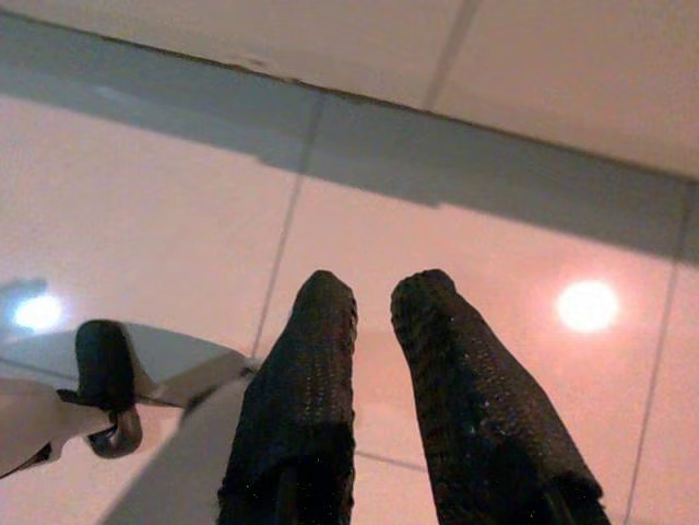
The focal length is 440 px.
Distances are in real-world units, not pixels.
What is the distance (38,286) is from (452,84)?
61.7cm

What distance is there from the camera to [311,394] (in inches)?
2.45

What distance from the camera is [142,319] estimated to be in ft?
2.01

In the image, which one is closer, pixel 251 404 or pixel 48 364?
pixel 251 404

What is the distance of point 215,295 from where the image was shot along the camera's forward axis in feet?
2.02

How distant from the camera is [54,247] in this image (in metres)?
0.62

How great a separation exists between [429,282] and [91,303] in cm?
65.4

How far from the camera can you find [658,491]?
58.5cm

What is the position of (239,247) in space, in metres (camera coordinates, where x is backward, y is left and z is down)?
(-0.621, 0.154, -0.013)

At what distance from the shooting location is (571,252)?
2.036ft

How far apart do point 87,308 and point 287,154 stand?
357 mm

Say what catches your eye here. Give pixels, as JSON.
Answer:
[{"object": "tiled floor", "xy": [164, 198]}]

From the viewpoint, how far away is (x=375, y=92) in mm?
597

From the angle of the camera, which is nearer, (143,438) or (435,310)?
(435,310)

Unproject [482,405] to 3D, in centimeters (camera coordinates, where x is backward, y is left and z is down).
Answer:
(-6.2, -1.9, 2.1)

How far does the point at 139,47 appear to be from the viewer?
63.0 cm

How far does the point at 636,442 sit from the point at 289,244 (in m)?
0.54

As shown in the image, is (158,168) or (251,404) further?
(158,168)
